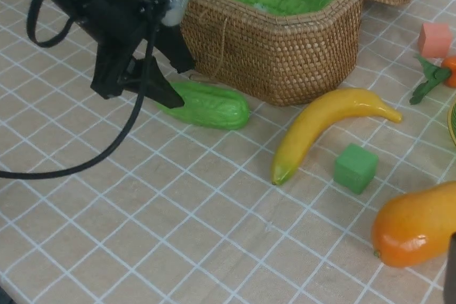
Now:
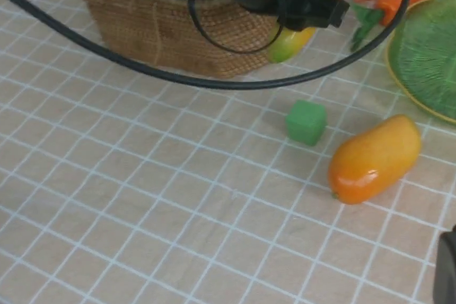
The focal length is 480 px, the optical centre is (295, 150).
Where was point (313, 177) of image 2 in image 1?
[353, 227]
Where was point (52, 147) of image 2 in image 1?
[94, 139]
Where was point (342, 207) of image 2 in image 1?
[381, 267]
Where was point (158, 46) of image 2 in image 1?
[221, 62]
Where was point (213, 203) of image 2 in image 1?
[245, 232]
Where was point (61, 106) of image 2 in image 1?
[111, 100]
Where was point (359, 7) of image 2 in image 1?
[426, 62]
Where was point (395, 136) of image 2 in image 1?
[451, 203]
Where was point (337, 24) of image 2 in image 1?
moved
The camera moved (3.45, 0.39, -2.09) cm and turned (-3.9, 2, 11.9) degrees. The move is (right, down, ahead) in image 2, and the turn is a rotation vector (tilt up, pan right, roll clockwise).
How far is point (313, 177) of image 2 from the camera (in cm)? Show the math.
Same point in image 1: (353, 227)
Lens distortion: small
Without the rotation = (353, 227) rotated by (3.9, -2, -11.9) degrees = (347, 182)
Parallax in x = 347 - 313 = 34 px
Pixels from centre = 347 - 295 = 52 px
Depth = (focal length * move right - pixels from centre * move ahead) / parallax = (480 * 3.45 - 52 * (-2.09)) / 34 = (1656 - (-108.68)) / 34 = 1764.68 / 34 = 51.9 cm
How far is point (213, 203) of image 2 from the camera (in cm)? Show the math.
Same point in image 1: (245, 232)
Lens distortion: small
Without the rotation = (245, 232) rotated by (3.9, -2, -11.9) degrees = (243, 209)
Parallax in x = 243 - 213 = 30 px
Pixels from centre = 243 - 295 = -52 px
Depth = (focal length * move right - pixels from centre * move ahead) / parallax = (480 * 3.45 - (-52) * (-2.09)) / 30 = (1656 - 108.68) / 30 = 1547.32 / 30 = 51.6 cm
